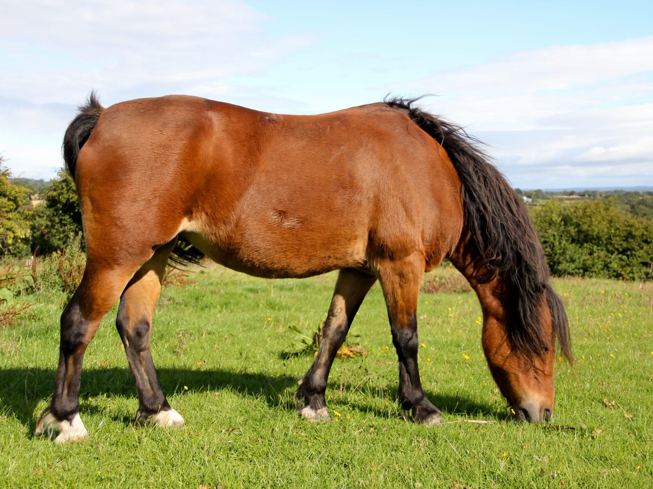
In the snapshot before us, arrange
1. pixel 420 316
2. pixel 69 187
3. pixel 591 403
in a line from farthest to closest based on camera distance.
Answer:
pixel 69 187, pixel 420 316, pixel 591 403

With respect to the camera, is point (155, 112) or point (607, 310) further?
point (607, 310)

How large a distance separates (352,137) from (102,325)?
4.83 m

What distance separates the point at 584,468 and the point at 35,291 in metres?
8.52

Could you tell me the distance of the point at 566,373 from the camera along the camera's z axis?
5.67 m

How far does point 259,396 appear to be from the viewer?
4.50 metres

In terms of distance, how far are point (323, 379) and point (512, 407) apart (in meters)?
1.69

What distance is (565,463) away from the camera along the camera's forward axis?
322 cm

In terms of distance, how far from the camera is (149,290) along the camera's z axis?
400cm

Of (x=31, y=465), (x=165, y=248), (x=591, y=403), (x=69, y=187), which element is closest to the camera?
(x=31, y=465)

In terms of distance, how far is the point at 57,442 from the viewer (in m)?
3.33

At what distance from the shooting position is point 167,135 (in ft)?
11.3

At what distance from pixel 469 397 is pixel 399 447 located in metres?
1.56

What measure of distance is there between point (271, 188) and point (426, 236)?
1348 millimetres

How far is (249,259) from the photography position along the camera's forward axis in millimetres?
3673

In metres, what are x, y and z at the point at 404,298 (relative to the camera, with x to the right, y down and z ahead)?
(0.64, 0.44, 3.94)

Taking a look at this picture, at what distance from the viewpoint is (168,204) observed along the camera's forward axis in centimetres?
340

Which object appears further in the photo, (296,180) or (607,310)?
(607,310)

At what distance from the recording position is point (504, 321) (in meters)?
4.26

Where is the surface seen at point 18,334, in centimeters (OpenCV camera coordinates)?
(-381, 112, 595)

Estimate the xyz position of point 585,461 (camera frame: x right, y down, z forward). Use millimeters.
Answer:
(1803, 1514, 3342)

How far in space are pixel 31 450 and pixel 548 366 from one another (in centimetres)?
404

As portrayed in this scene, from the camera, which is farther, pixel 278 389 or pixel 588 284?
pixel 588 284
